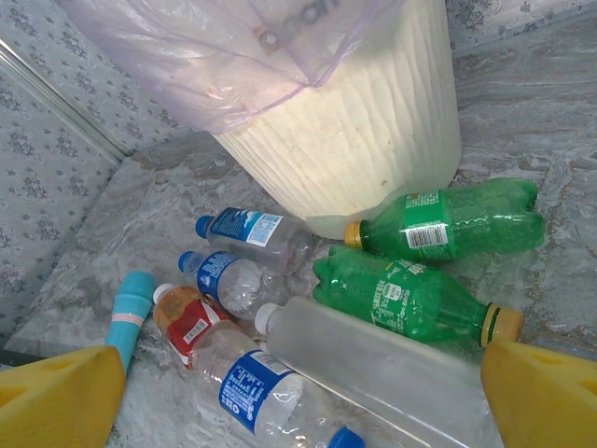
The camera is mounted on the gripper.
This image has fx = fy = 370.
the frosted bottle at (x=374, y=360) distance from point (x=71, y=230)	74.9 cm
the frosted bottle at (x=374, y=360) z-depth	25.2 cm
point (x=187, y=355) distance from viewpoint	33.0 cm
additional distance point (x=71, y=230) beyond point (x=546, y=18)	31.3 cm
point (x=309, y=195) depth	33.2 cm
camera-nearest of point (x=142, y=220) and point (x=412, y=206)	point (x=412, y=206)
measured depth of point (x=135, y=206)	67.3 cm
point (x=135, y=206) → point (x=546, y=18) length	69.1 cm
